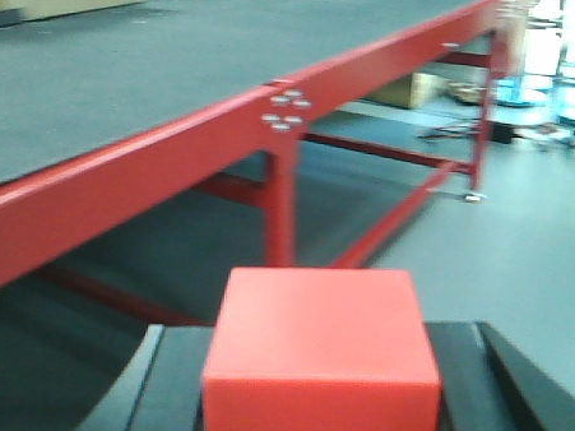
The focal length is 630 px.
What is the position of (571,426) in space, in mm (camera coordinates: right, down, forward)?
(37, 27, 82)

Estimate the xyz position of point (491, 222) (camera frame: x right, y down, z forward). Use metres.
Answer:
(0.814, 0.027, 2.486)

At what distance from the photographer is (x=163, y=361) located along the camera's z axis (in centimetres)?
10.1

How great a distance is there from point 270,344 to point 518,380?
0.037 metres

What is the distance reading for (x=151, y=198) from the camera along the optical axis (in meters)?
0.892

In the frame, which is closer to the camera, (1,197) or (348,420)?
(348,420)

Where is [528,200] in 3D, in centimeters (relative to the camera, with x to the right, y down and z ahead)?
(101.9, -6.3, 263.2)

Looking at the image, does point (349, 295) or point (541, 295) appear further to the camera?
point (541, 295)

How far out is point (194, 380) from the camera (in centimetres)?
10.1

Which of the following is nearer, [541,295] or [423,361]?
[423,361]

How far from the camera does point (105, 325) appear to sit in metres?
1.992

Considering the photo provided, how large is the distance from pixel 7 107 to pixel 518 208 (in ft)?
6.965

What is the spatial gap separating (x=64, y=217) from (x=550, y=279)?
5.965ft

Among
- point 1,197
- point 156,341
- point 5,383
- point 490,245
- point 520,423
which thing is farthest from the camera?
point 490,245

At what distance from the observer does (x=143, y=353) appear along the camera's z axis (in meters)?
0.104

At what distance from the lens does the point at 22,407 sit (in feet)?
5.541

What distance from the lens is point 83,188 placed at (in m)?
0.792

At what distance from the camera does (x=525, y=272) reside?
220.2 centimetres

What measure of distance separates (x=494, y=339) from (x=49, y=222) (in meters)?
0.727

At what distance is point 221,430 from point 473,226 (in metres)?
2.494

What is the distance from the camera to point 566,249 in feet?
7.310

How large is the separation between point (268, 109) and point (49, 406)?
1117 millimetres

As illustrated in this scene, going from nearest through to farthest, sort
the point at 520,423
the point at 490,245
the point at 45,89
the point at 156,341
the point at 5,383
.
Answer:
the point at 520,423, the point at 156,341, the point at 45,89, the point at 5,383, the point at 490,245
